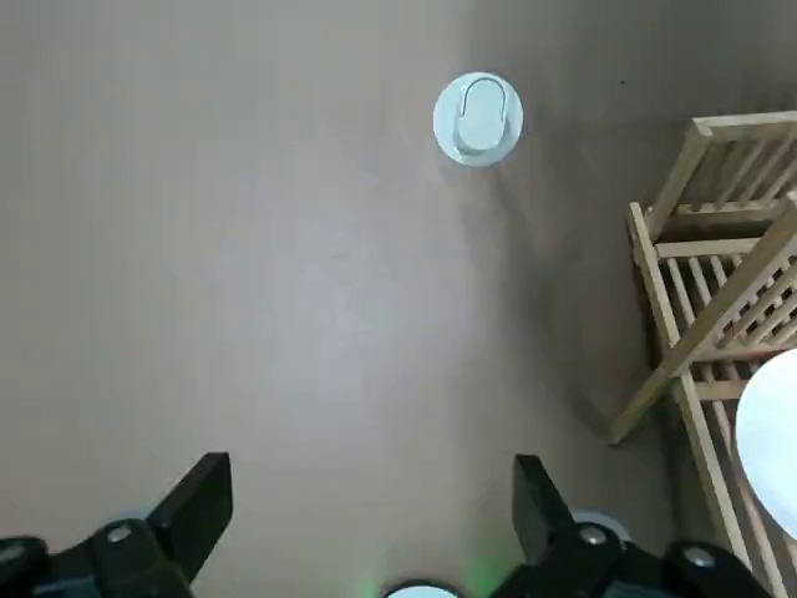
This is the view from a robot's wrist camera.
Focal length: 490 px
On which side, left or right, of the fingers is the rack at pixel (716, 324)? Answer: right
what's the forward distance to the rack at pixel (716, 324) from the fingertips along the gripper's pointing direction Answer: approx. 22.1 centimeters
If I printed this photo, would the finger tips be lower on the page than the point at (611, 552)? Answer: no
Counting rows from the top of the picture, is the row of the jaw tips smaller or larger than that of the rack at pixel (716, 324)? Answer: larger
